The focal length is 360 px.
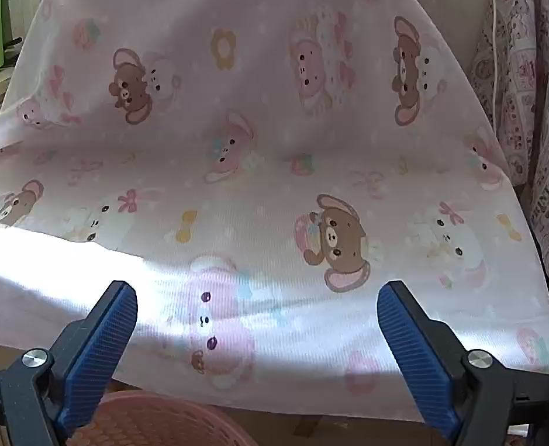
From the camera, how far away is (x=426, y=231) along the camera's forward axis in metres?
0.260

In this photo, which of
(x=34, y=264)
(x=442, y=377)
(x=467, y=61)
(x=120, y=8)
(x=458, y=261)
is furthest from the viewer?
(x=467, y=61)

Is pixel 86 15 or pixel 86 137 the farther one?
pixel 86 137

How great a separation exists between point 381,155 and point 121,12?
0.278 meters

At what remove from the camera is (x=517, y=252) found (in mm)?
241

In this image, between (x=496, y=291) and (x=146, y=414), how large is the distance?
37.8 cm

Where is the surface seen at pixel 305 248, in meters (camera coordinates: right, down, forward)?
(0.021, 0.017, 0.240)

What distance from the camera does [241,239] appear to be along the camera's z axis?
0.241m

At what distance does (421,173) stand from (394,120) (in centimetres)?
5.9

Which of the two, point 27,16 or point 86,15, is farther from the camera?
point 27,16

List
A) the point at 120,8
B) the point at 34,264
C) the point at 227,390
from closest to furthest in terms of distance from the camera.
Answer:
1. the point at 227,390
2. the point at 34,264
3. the point at 120,8

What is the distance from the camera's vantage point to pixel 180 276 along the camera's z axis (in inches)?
8.35

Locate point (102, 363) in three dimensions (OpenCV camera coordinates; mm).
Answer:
(-44, 38, 81)

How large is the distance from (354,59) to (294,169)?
11.3 cm

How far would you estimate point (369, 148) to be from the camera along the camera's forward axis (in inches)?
12.74

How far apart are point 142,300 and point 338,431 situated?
48.4cm

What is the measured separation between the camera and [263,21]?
10.54 inches

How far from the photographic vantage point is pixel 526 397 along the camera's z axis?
6.0 centimetres

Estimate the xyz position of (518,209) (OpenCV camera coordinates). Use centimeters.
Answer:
(23.0, -0.7, 28.1)

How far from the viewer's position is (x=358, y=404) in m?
0.174

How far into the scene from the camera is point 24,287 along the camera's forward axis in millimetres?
189

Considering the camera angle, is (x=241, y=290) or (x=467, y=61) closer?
(x=241, y=290)

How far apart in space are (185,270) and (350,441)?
0.480m
